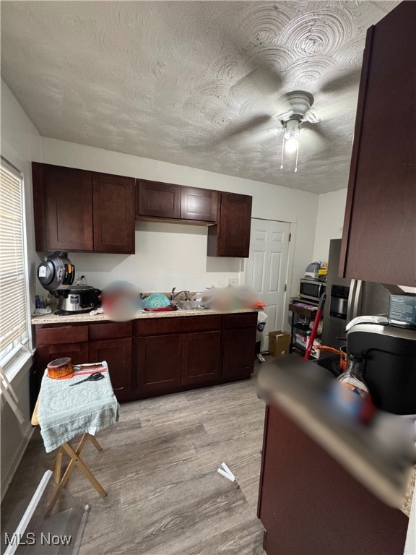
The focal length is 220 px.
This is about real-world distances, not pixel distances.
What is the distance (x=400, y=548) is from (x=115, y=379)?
203 centimetres

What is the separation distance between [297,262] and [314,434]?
3181mm

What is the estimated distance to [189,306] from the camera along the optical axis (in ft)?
8.19

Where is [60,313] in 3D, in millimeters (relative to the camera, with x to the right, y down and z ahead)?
(-1280, 316, 1895)

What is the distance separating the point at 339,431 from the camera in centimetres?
46

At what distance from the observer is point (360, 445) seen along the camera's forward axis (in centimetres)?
42

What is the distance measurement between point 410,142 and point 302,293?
9.64ft

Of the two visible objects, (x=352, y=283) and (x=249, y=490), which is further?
(x=352, y=283)

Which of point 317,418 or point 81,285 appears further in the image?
point 81,285

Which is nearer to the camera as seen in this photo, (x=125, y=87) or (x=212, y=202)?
(x=125, y=87)

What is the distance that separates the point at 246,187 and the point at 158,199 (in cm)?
134

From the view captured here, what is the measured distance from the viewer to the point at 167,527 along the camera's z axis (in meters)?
1.18

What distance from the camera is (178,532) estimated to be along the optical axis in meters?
1.17

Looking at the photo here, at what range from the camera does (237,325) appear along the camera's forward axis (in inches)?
96.6

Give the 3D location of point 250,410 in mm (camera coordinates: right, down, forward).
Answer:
(408, 1286, 2109)

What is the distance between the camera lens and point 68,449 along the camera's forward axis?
1.24 meters

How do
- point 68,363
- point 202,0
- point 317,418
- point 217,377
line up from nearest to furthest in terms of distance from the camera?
point 317,418
point 202,0
point 68,363
point 217,377

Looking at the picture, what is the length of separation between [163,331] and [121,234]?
1.05m

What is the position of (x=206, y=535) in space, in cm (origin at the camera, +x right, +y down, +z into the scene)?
(-1, 136, 116)

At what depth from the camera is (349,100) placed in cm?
138

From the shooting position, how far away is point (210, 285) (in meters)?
2.95

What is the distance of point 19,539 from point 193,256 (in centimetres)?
244

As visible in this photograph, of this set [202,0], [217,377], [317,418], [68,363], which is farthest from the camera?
[217,377]
